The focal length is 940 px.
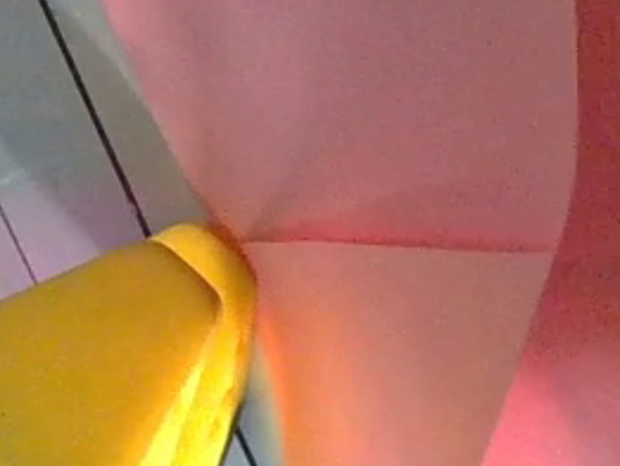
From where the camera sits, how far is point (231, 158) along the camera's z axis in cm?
14.1

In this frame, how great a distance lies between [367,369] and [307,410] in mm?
25

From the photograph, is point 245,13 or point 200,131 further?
point 200,131

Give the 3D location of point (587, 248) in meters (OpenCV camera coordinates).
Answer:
(0.026, 0.002, 0.087)

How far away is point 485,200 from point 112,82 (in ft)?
0.295

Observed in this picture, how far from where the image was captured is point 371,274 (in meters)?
0.121

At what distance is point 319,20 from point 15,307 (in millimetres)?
50

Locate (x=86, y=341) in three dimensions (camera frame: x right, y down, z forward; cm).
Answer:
(-2.6, 1.3, 11.8)

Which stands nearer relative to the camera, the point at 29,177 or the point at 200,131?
the point at 200,131

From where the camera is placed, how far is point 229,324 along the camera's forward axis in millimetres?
146

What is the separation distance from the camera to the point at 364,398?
0.136 m

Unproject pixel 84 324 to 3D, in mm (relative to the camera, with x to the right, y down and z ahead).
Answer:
(-27, 11, 119)

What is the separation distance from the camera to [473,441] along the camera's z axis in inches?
4.60

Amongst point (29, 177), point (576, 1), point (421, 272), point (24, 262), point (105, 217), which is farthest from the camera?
point (24, 262)

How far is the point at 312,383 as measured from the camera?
148 mm

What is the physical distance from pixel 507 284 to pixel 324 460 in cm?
6.8

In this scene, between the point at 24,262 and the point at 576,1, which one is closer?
the point at 576,1

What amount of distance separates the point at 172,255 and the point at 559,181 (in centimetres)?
6.0

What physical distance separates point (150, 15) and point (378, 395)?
0.065 m

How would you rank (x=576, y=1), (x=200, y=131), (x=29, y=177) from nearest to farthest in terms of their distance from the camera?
(x=576, y=1) → (x=200, y=131) → (x=29, y=177)

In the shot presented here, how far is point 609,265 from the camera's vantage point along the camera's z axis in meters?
0.085

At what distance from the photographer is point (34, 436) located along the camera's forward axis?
11.1 cm

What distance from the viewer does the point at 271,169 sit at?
0.132 meters
